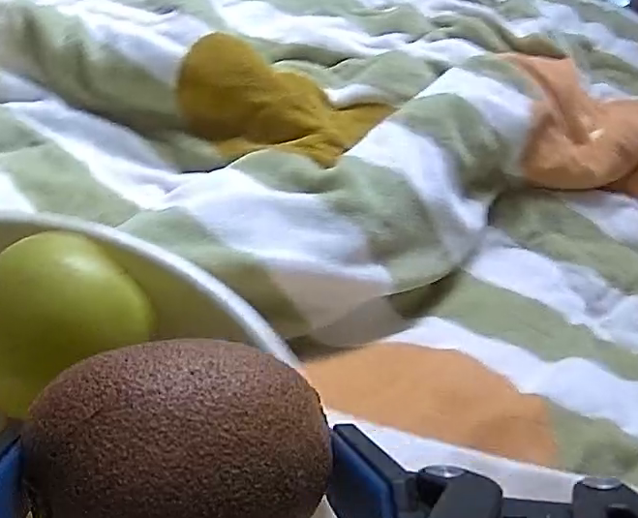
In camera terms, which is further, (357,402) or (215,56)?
(215,56)

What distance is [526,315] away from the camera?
1.800ft

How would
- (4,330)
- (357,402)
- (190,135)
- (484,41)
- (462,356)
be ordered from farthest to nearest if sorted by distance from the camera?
(484,41) → (190,135) → (462,356) → (357,402) → (4,330)

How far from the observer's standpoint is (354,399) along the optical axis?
16.36 inches

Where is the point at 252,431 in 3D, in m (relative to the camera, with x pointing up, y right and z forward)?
(-0.028, -0.011, 0.116)

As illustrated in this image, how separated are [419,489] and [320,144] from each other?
47.0cm

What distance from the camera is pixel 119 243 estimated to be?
21.7cm

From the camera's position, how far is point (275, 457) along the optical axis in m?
0.117

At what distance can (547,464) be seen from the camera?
403mm

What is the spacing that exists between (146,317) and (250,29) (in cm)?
57.5

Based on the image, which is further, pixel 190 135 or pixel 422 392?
pixel 190 135

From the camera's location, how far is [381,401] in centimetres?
41.5

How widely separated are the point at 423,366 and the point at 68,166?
307 mm

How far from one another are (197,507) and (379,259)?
14.72 inches

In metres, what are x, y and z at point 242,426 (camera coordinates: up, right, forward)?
(-0.027, -0.012, 0.116)

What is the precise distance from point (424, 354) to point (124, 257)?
0.287 metres

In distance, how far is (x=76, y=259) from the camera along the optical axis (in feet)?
0.625

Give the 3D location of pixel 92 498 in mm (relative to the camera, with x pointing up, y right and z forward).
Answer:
(-39, -35, 107)

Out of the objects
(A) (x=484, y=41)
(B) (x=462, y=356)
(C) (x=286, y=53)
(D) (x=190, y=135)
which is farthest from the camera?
(A) (x=484, y=41)

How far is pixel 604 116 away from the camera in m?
0.715

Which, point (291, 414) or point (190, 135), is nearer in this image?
point (291, 414)

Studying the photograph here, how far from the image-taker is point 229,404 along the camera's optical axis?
11.7 centimetres

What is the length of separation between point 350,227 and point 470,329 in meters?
0.127
